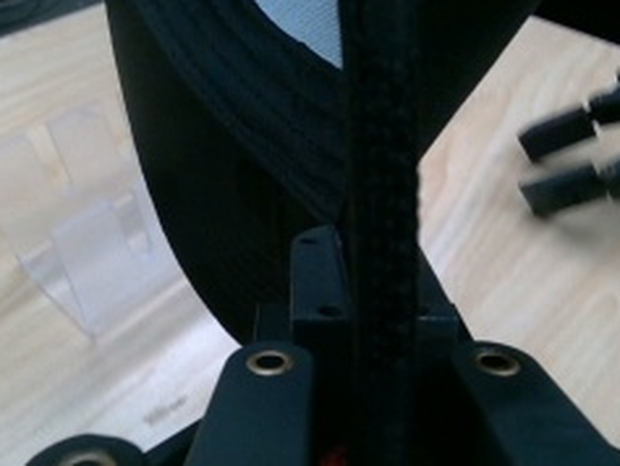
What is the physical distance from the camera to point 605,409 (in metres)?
0.314

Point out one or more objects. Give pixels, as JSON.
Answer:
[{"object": "clear acrylic stand", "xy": [77, 223]}]

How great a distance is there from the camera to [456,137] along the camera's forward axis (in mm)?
485

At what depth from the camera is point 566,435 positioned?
0.062 m

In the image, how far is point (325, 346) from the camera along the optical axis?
8.1 cm

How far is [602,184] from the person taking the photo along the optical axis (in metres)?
0.379

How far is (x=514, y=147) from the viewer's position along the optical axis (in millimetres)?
480

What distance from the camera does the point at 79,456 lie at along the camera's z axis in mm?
59

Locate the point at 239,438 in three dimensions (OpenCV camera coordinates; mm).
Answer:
(-8, 22, 60)

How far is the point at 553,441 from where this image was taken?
2.40 inches

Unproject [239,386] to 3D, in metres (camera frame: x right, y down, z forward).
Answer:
(-0.009, 0.019, 0.069)
